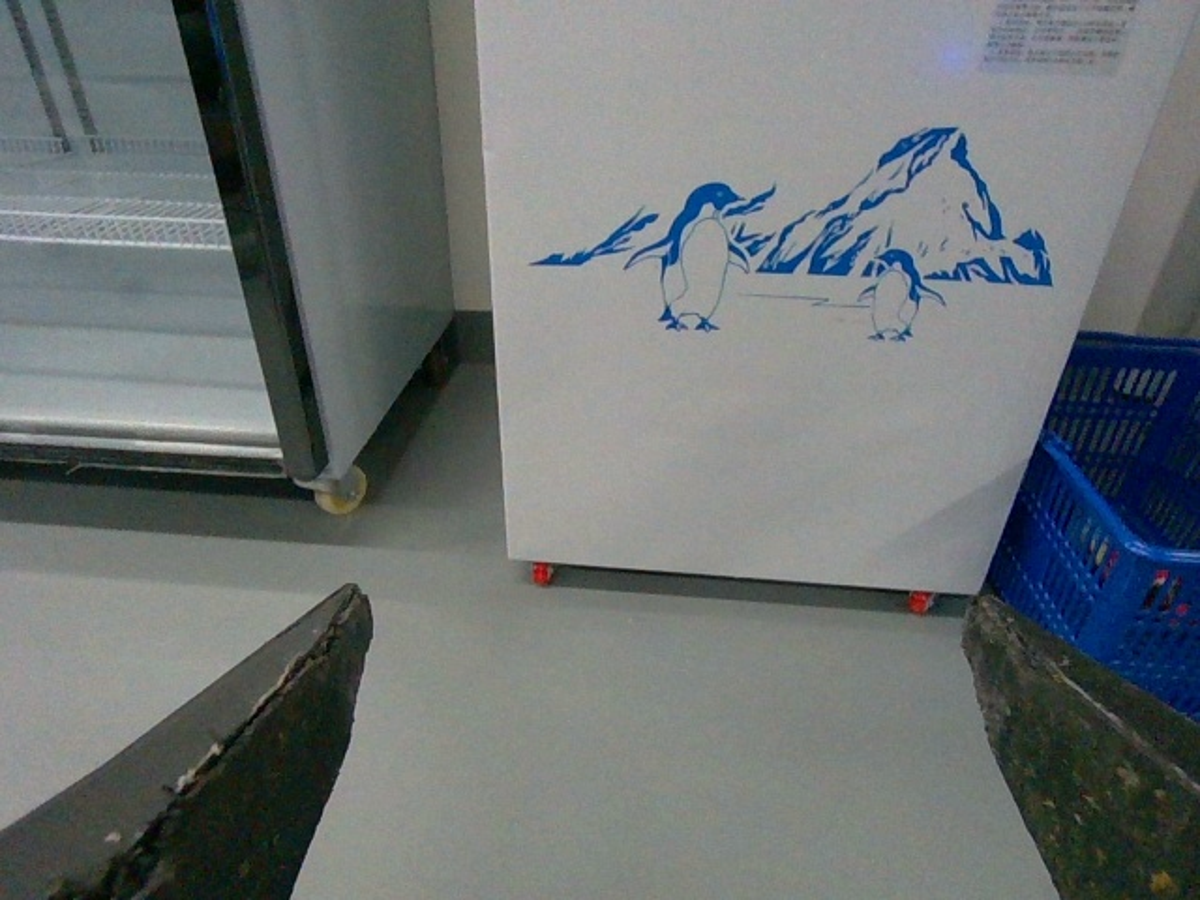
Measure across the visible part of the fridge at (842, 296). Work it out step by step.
True size ≈ 50.5 cm
Endpoints: (494, 296), (1086, 296)
Apparent size = 1086 − 494 = 592 px
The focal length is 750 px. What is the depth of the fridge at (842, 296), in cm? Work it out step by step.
Depth = focal length × true size / apparent size = 750 × 50.5 / 592 = 64.0 cm
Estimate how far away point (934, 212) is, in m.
0.60
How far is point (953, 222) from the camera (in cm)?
60.6
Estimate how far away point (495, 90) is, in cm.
59.1
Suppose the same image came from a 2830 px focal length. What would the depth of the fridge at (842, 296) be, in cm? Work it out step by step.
Depth = focal length × true size / apparent size = 2830 × 50.5 / 592 = 241.4 cm
